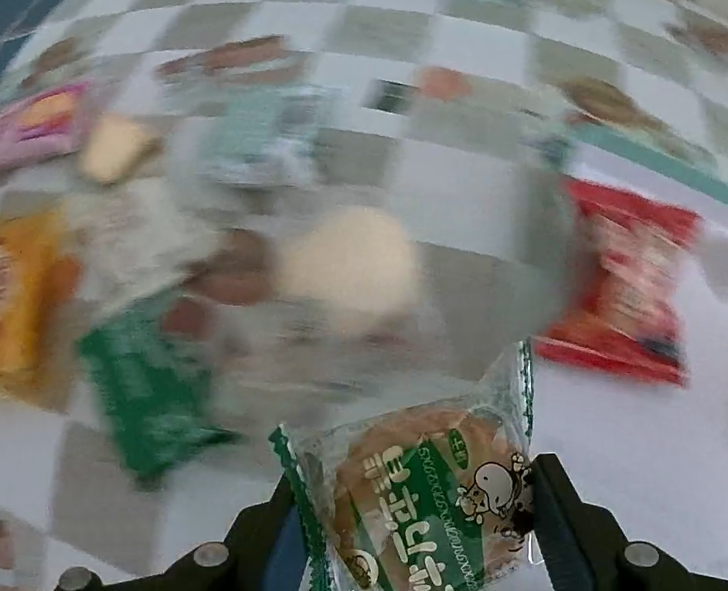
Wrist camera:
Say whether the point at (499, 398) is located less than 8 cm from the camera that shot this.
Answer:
no
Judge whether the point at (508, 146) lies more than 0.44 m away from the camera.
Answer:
no
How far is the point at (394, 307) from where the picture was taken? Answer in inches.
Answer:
around 7.1 in
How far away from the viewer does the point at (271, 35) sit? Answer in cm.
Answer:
around 28.4 cm
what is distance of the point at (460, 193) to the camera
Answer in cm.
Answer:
around 23.0 cm
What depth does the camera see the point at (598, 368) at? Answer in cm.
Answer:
around 19.2 cm
